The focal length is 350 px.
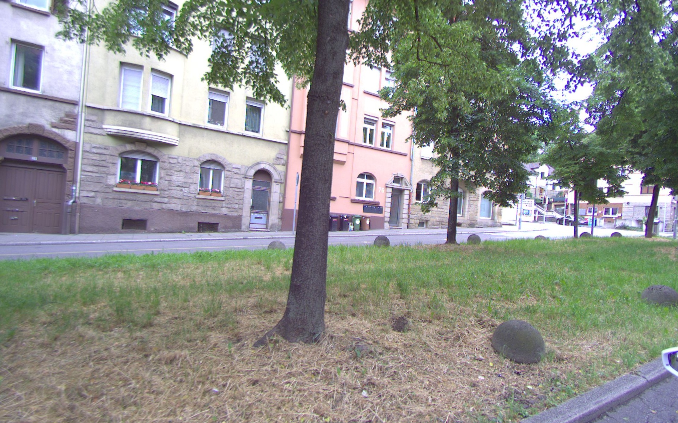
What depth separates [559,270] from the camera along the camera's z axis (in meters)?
6.75

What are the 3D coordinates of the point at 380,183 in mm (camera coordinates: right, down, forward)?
(2497, -1889, 22201)

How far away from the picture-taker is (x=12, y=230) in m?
13.4

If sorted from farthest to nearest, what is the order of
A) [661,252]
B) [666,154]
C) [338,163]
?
[338,163] > [666,154] > [661,252]

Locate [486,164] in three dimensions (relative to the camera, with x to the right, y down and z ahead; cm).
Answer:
(414, -136, 991)

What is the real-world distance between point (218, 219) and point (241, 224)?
3.96 feet

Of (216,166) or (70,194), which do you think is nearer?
(70,194)

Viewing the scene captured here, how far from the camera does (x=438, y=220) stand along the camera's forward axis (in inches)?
977

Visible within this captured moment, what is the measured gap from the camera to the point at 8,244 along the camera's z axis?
10.8 meters

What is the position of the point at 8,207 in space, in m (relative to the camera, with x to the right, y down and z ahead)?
(-13.02, -0.25, 13.59)

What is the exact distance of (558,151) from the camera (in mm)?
15908

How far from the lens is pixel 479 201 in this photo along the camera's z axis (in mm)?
28281

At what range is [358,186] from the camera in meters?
25.4

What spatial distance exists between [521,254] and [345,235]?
8963mm

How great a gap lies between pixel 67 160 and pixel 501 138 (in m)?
16.1

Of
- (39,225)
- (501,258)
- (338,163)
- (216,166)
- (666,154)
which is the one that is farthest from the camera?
(338,163)

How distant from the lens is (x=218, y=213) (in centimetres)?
1708

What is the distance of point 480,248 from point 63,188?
15853 millimetres

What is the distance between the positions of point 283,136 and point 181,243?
8.73 m

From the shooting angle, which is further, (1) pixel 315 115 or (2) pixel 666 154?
(2) pixel 666 154

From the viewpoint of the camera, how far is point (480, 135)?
9.94 m

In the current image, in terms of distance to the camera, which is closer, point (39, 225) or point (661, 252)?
point (661, 252)

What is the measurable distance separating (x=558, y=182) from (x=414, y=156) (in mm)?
10119
